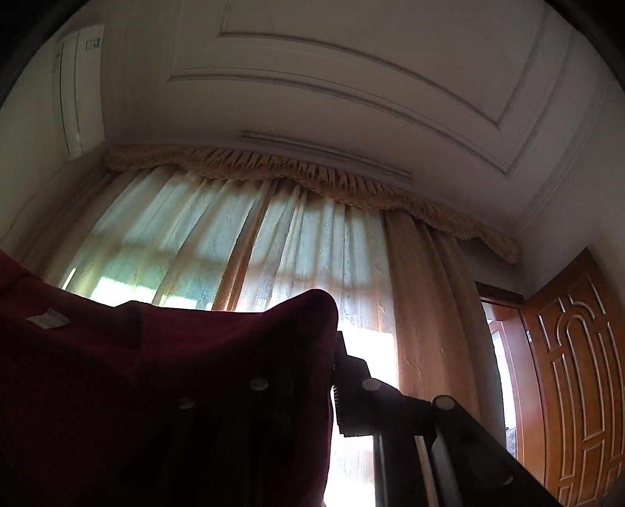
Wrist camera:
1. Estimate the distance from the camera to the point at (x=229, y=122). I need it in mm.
1249
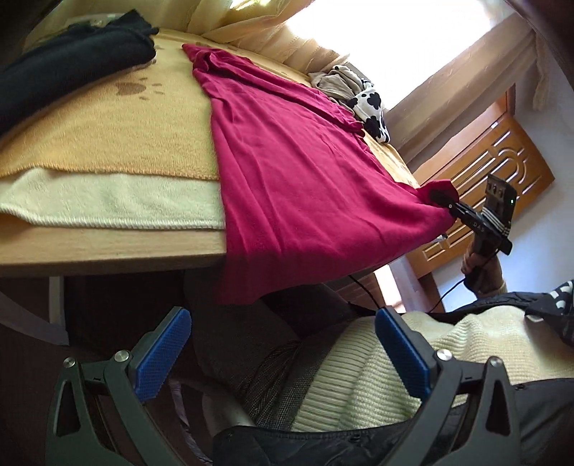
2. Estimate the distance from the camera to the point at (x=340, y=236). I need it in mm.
190
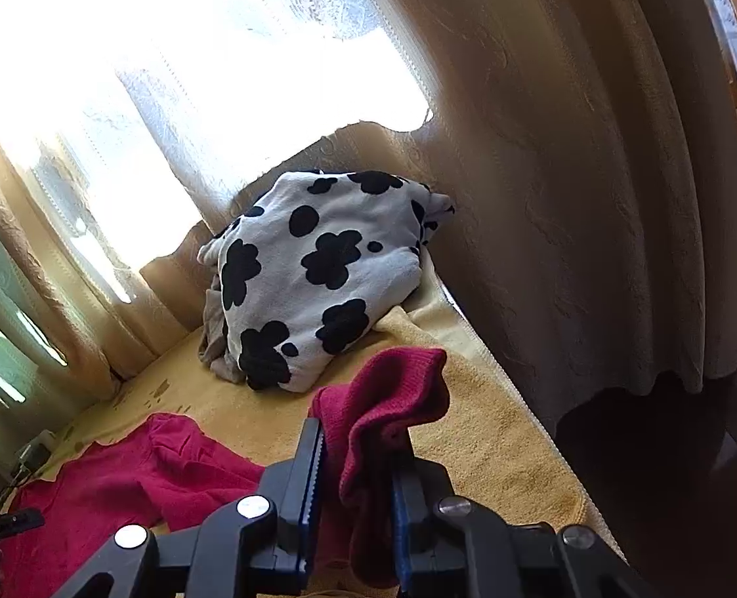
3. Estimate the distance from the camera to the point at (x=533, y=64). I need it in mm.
504
